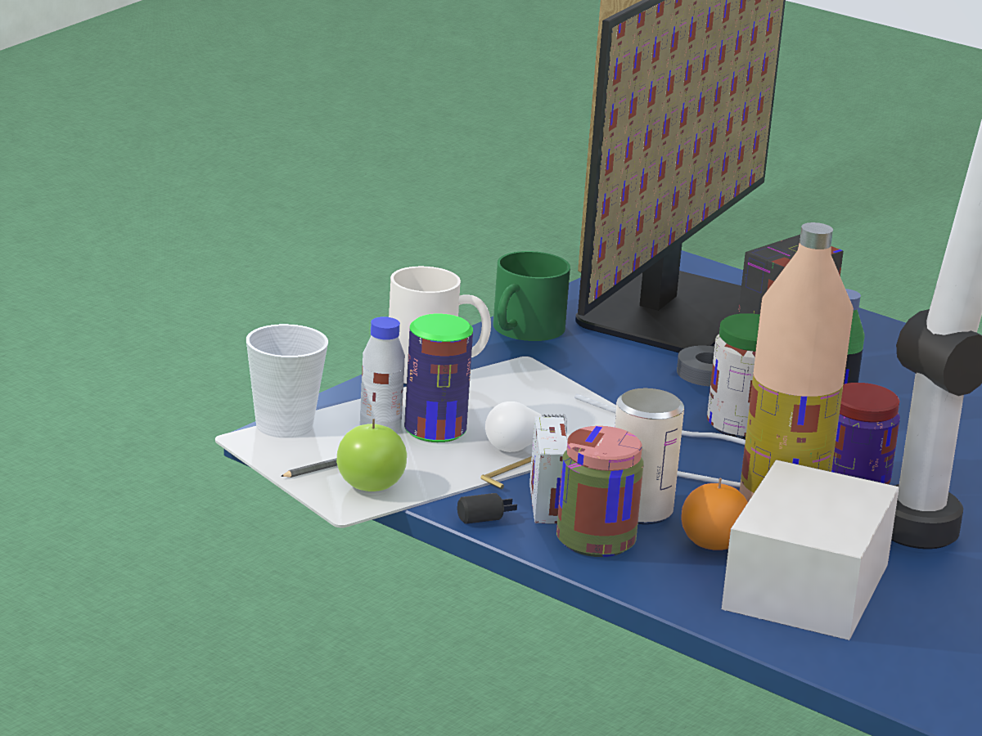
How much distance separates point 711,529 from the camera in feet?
7.560

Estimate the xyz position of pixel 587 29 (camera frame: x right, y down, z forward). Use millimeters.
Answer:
(280, -980, 6942)

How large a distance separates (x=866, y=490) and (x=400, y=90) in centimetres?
414.2

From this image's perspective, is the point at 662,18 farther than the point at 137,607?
No

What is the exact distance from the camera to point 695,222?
9.425 ft

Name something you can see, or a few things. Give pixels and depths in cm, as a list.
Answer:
- bottle (799, 364): 229.4 cm
- charger (484, 508): 234.7 cm

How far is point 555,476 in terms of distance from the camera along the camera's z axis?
7.693 feet

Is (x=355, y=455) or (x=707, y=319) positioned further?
(x=707, y=319)

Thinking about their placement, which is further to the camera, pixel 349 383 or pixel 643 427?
pixel 349 383

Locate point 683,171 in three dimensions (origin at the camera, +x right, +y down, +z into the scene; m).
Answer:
(0.224, -0.229, 2.795)

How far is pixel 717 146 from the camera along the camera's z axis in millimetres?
2878

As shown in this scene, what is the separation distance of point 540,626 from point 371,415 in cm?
135.1

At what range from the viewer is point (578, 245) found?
5.341m

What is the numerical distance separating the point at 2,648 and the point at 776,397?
170.8 cm

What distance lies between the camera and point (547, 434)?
2373mm

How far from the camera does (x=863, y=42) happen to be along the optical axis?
22.942ft

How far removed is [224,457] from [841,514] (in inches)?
86.09

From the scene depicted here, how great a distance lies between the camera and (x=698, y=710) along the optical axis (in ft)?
11.806
